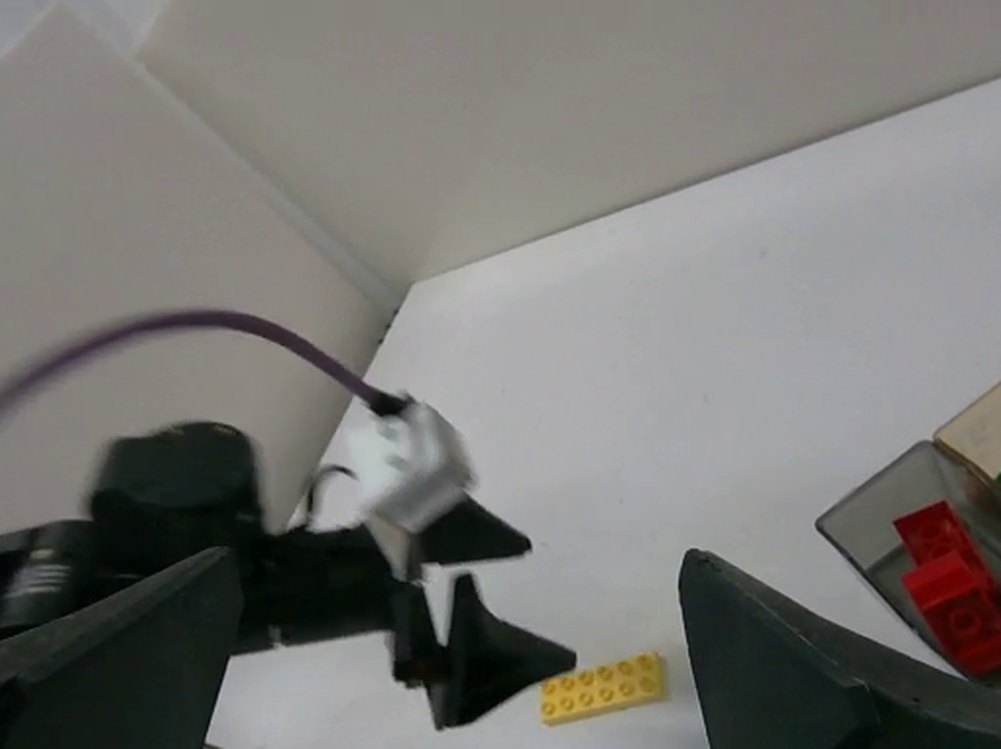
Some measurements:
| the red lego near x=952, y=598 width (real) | 3.4 centimeters. |
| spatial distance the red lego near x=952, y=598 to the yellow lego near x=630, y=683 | 21.3 centimeters. |
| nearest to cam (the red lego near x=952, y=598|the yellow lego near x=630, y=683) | The red lego. |
